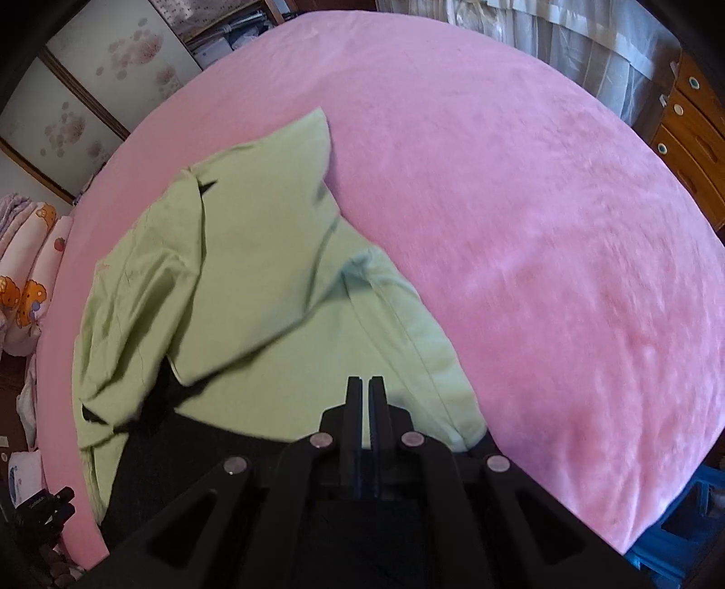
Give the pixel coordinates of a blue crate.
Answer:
(680, 520)

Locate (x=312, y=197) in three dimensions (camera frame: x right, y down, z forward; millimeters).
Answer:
(-38, -84, 193)

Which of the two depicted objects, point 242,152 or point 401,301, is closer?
point 401,301

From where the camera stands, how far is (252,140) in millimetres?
264

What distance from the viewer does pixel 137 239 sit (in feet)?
0.84

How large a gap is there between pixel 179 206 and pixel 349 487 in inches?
12.22

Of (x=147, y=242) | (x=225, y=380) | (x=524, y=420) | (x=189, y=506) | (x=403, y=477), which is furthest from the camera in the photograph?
(x=147, y=242)

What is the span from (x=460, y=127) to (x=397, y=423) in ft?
0.79

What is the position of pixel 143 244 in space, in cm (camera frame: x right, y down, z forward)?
(-25.9, -7.8, 24.5)

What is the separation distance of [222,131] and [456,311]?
399 millimetres

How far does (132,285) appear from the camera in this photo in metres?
0.23

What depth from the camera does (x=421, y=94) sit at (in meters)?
0.22

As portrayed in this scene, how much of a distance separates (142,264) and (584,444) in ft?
1.33

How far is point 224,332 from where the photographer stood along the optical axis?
0.18 m

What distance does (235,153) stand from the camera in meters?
0.25

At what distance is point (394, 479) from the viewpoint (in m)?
0.07

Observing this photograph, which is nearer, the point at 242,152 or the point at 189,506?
the point at 189,506

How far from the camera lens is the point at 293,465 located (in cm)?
6.5
